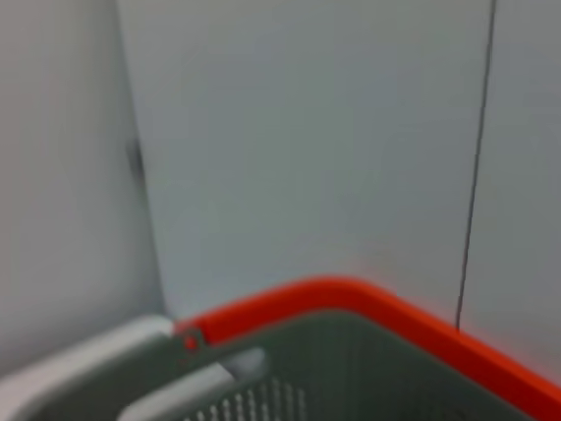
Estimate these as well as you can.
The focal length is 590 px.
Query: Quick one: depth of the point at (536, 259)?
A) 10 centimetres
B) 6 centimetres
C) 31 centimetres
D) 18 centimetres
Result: C)
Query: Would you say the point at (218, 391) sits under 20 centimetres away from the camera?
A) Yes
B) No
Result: B)
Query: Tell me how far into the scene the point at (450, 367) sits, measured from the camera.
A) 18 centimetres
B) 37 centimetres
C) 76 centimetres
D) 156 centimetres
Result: B)
